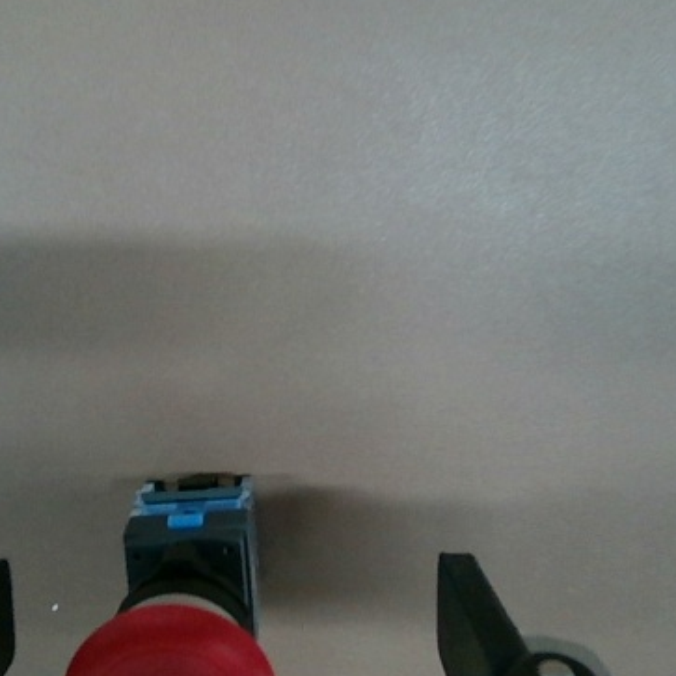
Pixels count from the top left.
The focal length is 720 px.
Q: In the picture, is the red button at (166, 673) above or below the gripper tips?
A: below
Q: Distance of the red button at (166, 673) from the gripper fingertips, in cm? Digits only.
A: 4.0
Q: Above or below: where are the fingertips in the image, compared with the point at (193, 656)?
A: above
